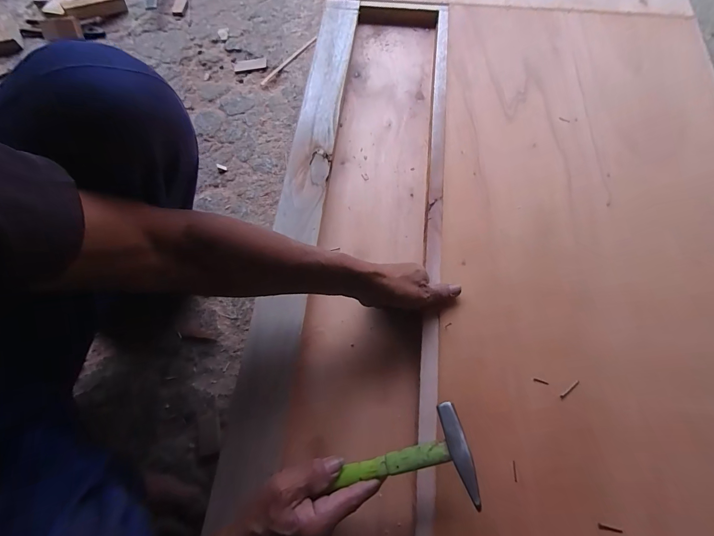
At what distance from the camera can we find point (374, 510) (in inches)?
16.26

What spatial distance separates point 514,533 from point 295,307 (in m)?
0.36

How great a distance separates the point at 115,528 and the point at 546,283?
0.51 metres

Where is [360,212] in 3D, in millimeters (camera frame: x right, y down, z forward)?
(5, -93, 551)

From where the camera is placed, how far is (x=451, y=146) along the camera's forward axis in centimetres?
55.7

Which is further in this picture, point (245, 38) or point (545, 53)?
point (245, 38)

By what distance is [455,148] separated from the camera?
1.821 feet

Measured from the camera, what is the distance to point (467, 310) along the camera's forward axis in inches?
18.22

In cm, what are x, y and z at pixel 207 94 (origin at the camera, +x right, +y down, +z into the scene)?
(-34.1, -39.4, 73.5)

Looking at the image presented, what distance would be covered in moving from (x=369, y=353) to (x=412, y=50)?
0.61m

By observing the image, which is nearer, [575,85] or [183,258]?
[183,258]

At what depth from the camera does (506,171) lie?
53.9 cm

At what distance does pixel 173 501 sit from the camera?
457mm

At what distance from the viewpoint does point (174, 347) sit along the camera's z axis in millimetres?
538

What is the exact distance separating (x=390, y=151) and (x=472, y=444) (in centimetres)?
46.6

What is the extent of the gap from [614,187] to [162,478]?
2.621ft

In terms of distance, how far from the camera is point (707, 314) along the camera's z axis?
1.494 ft

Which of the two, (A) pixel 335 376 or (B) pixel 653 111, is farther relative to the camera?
(B) pixel 653 111

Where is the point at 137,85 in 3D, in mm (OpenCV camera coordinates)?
(-165, -137, 241)

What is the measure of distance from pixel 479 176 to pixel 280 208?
12.65 inches

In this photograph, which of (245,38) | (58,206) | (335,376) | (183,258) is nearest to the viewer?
(58,206)

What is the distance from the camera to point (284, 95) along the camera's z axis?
72.7 cm

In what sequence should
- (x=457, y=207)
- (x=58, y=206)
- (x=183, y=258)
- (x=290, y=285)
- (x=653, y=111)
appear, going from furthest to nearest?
(x=653, y=111), (x=457, y=207), (x=290, y=285), (x=183, y=258), (x=58, y=206)
